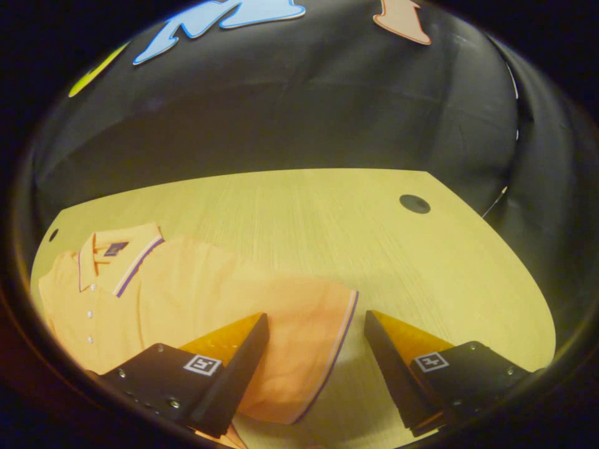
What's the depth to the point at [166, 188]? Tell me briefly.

About 31.0 centimeters.

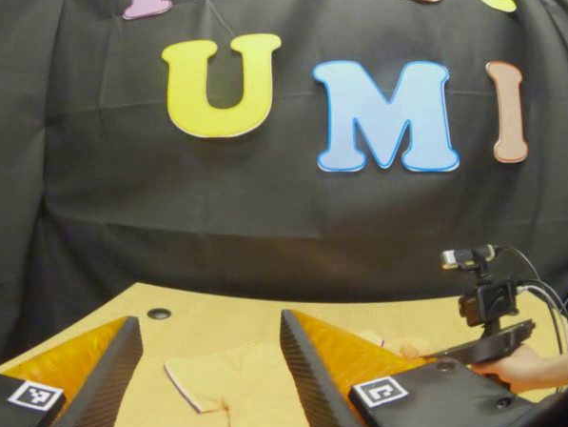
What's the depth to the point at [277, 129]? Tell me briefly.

About 79.0 centimeters.

